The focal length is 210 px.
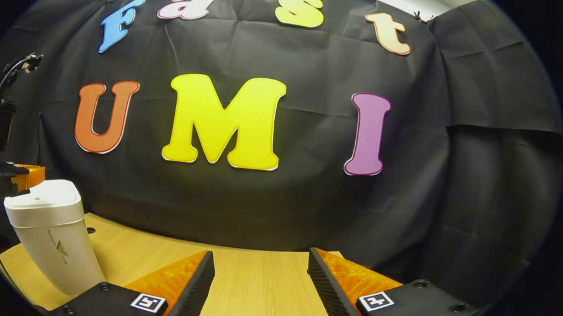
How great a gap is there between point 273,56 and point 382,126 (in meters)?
0.436

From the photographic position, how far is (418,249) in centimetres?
71.9

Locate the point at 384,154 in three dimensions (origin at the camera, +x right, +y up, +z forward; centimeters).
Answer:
(35.1, 1.6, 63.2)

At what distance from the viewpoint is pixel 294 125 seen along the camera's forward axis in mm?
588

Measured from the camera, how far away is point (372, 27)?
61.2 cm

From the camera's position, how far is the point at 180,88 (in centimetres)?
54.6

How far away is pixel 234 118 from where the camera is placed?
1.855 ft

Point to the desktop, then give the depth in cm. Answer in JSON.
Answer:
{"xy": [261, 302], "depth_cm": 39.6}

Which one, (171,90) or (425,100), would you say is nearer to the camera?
(171,90)

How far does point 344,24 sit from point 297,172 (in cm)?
66.3

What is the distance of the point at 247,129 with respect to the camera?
572mm

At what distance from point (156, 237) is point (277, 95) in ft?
2.310

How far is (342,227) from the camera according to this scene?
0.680m

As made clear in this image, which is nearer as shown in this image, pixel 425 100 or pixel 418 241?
pixel 425 100

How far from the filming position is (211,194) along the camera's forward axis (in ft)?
1.937

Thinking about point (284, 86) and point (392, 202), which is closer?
point (284, 86)

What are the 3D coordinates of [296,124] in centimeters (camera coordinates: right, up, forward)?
(4.3, 11.0, 58.9)

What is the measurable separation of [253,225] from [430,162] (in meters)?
0.737
